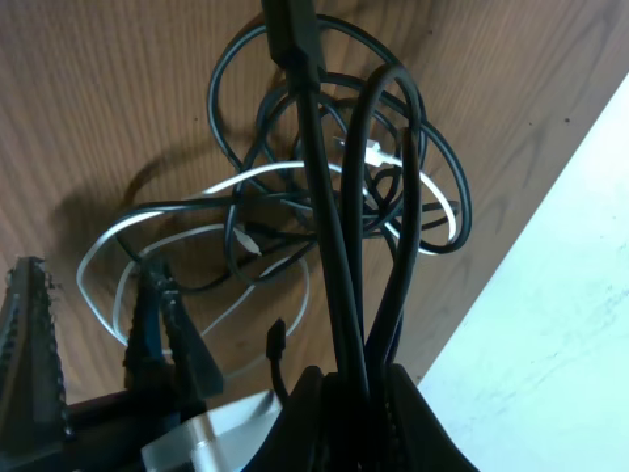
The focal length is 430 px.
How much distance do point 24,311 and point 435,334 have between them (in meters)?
0.657

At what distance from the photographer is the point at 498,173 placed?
0.411m

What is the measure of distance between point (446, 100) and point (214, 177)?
0.169 m

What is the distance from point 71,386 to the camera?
1.121ft

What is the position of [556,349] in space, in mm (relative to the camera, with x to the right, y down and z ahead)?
(341, 160, 569)

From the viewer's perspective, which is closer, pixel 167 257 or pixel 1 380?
pixel 1 380

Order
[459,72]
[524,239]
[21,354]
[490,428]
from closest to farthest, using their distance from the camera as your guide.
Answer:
1. [21,354]
2. [459,72]
3. [524,239]
4. [490,428]

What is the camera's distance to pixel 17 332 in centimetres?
18.1

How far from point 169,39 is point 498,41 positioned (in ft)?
0.692

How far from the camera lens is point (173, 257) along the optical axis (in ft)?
0.943

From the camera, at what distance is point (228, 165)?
253 millimetres

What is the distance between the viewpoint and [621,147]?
0.415 meters

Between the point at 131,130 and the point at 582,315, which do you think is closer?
the point at 131,130

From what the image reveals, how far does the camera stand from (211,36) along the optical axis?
19.3 centimetres

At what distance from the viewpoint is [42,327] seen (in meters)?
0.179

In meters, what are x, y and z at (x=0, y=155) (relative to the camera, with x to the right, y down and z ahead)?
(-0.133, -0.034, 0.193)

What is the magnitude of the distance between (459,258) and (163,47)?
434mm

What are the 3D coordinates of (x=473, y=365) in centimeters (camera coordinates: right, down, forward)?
(29.1, 23.6, 75.1)

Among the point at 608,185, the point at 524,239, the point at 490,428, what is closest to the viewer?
the point at 608,185

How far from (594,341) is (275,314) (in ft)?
1.352

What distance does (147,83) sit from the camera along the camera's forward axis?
19.7 cm

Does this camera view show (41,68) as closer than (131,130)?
Yes

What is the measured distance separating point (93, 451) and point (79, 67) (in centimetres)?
15.4
